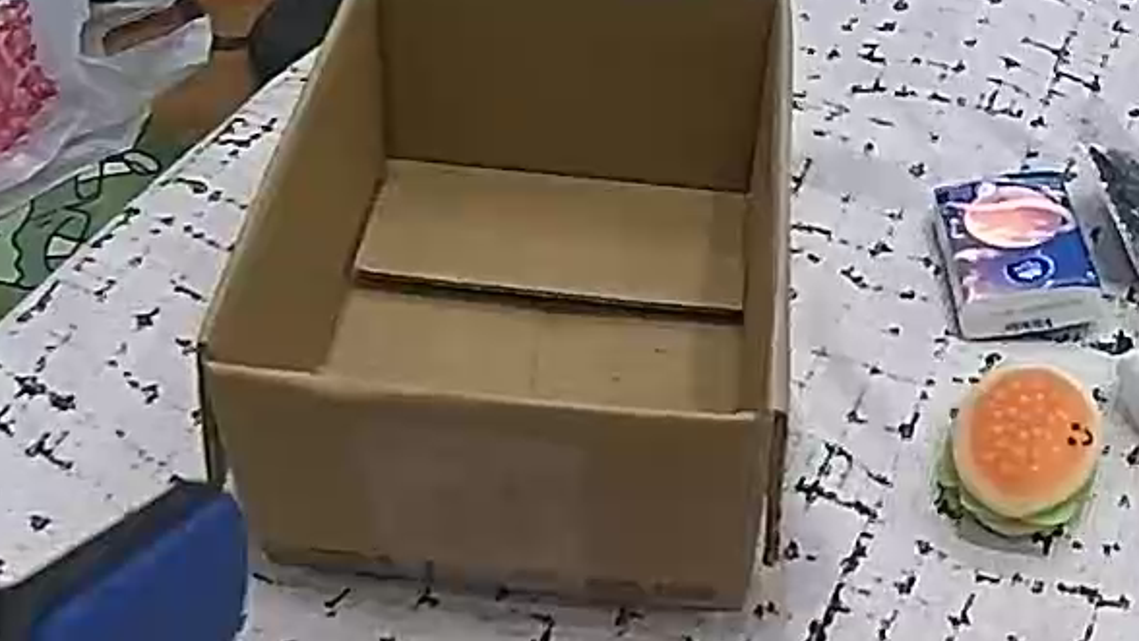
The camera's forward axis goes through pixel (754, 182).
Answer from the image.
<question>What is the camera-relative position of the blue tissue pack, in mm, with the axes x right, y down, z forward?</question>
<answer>(105, 37, 528)</answer>
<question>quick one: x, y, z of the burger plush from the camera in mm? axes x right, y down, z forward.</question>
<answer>(94, 96, 452)</answer>
